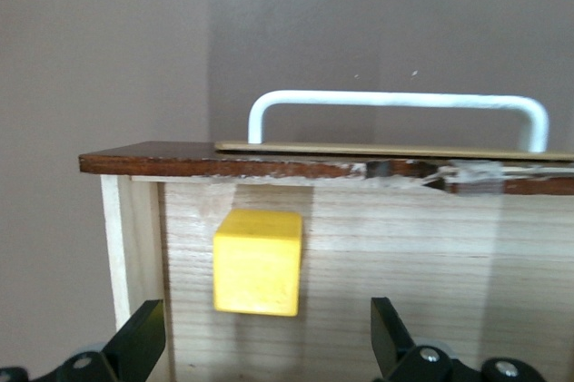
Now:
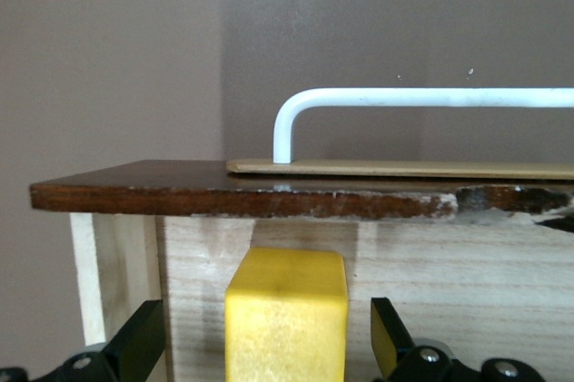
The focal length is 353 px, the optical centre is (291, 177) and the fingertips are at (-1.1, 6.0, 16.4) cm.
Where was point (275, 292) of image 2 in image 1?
[249, 235]
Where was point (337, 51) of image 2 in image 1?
[305, 53]
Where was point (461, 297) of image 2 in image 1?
[390, 246]
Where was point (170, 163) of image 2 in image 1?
[170, 144]
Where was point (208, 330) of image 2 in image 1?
[198, 274]
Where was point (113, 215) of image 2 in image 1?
[132, 180]
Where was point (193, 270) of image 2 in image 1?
[187, 227]
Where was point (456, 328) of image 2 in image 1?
[386, 269]
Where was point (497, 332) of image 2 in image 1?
[415, 272]
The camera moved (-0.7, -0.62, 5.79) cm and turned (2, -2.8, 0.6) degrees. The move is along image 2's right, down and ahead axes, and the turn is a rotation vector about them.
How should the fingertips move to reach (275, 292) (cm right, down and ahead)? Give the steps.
Same point in image 1: (249, 235)
Lens distortion: small
With the camera's turn undone = (249, 235) rotated by (-2, 2.8, -0.6) degrees = (267, 248)
Parallax in y = 248 − 292 = -44 px
Pixels from centre = 248 − 177 = 71 px
Depth = (focal length × move down − pixels from centre × move ahead) ÷ parallax = (353 × (-0.62) − 71 × 5.79) ÷ (-44) = (-218.86 − 411.09) ÷ (-44) = -629.95 ÷ (-44) = 14.3 cm
Right of the camera = (x − centre x) × depth ÷ focal length = (275 − 291) × 14.3 ÷ 353 = -0.6 cm
Down from the camera = (y − centre y) × depth ÷ focal length = (292 − 177) × 14.3 ÷ 353 = 4.7 cm
From the fingertips = (right, down, depth) − fingertips = (-0.6, 4.7, 14.3) − (-1.1, 6.0, 16.4) = (0.5, -1.3, -2.1) cm
Is that point where the fingertips would close? maybe
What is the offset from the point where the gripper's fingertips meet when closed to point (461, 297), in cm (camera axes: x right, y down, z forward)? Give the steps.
Same point in image 1: (390, 246)
Lens distortion: small
With the camera's turn undone = (390, 246) rotated by (-2, 2.8, -0.6) degrees = (411, 259)
Parallax in x = 411 − 461 = -50 px
Pixels from centre = 411 − 291 = 120 px
Depth = (focal length × move right − pixels from centre × move ahead) ÷ parallax = (353 × (-0.7) − 120 × 5.79) ÷ (-50) = (-247.1 − 694.8) ÷ (-50) = -941.9 ÷ (-50) = 18.8 cm
Right of the camera ≈ 9.2 cm
Down from the camera ≈ 6.5 cm
From the fingertips = (right, down, depth) − fingertips = (9.2, 6.5, 18.8) − (-1.1, 6.0, 16.4) = (10.3, 0.5, 2.4) cm
Is that point where the fingertips would close? no
